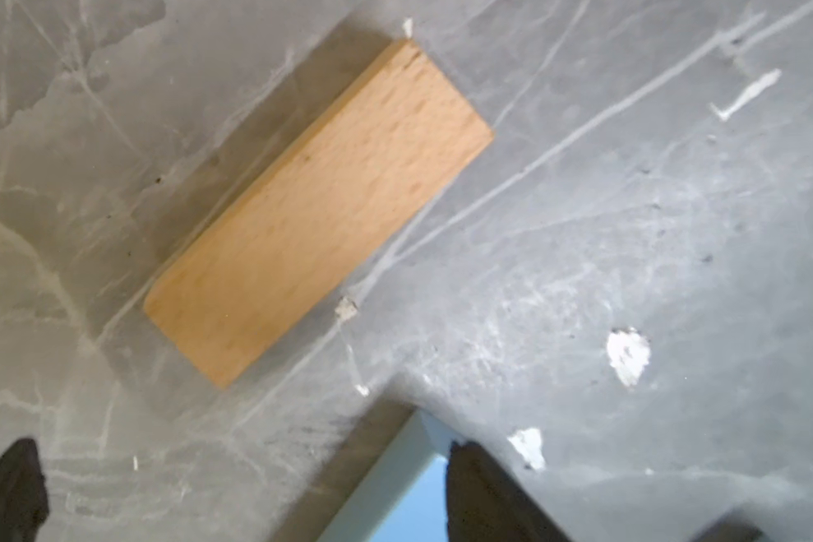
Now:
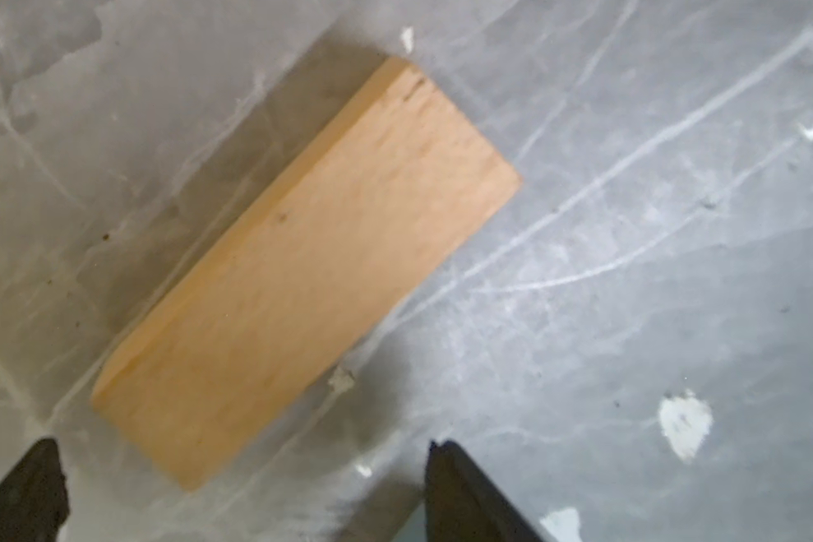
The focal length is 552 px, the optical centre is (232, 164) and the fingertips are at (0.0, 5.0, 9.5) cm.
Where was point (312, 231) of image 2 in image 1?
[329, 170]
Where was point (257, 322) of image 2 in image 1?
[282, 243]
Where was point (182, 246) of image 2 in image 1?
[219, 190]
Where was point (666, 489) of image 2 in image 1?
[613, 413]
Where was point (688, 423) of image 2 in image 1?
[630, 355]
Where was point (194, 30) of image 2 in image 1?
[240, 13]
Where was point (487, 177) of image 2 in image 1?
[467, 130]
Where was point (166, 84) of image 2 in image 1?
[215, 56]
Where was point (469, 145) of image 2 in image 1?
[454, 105]
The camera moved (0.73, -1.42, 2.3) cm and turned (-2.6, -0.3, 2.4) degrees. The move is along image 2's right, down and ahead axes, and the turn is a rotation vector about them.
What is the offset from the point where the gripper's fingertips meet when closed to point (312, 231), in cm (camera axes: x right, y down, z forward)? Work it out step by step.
Match in image 1: (329, 170)
Lens distortion: small
Without the rotation = (329, 170) rotated by (2.6, 0.3, -2.4) degrees = (332, 141)
Shift in y = 141 − 231 = -90 px
Pixels from centre = 141 − 164 = -23 px
Depth = (focal length × move down − pixels from centre × move ahead) ÷ shift = (552 × (-1.42) − (-23) × 2.3) ÷ (-90) = (-783.84 − (-52.9)) ÷ (-90) = -730.94 ÷ (-90) = 8.1 cm
Right of the camera = (x − centre x) × depth ÷ focal length = (312 − 232) × 8.1 ÷ 552 = 1.2 cm
Down from the camera = (y − centre y) × depth ÷ focal length = (231 − 164) × 8.1 ÷ 552 = 1.0 cm
Offset = (right, down, depth) − fingertips = (1.2, 1.0, 8.1) − (0.0, 5.0, 9.5) = (1.2, -4.0, -1.4) cm
Between the fingers? no
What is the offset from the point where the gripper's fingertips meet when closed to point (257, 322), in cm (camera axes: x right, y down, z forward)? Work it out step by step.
Match in image 1: (282, 243)
Lens distortion: small
Without the rotation = (282, 243) rotated by (2.6, 0.3, -2.4) degrees = (287, 215)
Shift in y = 215 − 322 = -107 px
Pixels from centre = 215 − 164 = 51 px
Depth = (focal length × move down − pixels from centre × move ahead) ÷ shift = (552 × (-1.42) − 51 × 2.3) ÷ (-107) = (-783.84 − 117.3) ÷ (-107) = -901.14 ÷ (-107) = 8.4 cm
Right of the camera = (x − centre x) × depth ÷ focal length = (257 − 232) × 8.4 ÷ 552 = 0.4 cm
Down from the camera = (y − centre y) × depth ÷ focal length = (322 − 164) × 8.4 ÷ 552 = 2.4 cm
Offset = (right, down, depth) − fingertips = (0.4, 2.4, 8.4) − (0.0, 5.0, 9.5) = (0.4, -2.6, -1.1) cm
Between the fingers? no
